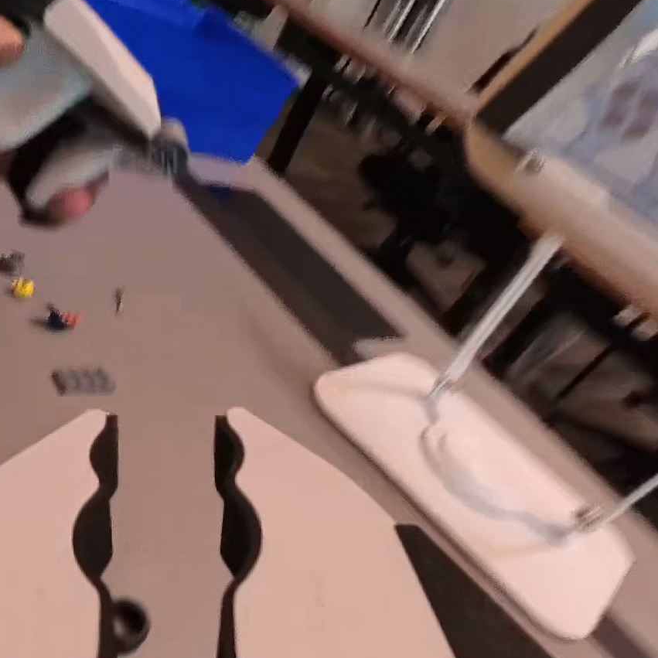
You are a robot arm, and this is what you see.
Q1. Calculate the distance from the surface at <258, 489> to the surface at <498, 418>. Give it in centimetres. No need to be exact.
A1. roughly 51 centimetres

Q2. Give the depth of the surface at <258, 489> relative to the camera. Give it in centimetres. No need to be exact.
A2. roughly 10 centimetres

Q3. Which is the more distant of the surface at <616, 177> and the surface at <388, 374>?
A3. the surface at <388, 374>

Q4. Estimate depth: the surface at <165, 312>. Give it in centimetres. No need to be exact.
A4. roughly 43 centimetres

Q5. Which one's nearer, the surface at <498, 418> or the surface at <641, 511>?
A5. the surface at <498, 418>

Q6. Let me know the depth of the surface at <348, 53>. Give it in centimetres. No need to be exact.
A6. roughly 211 centimetres

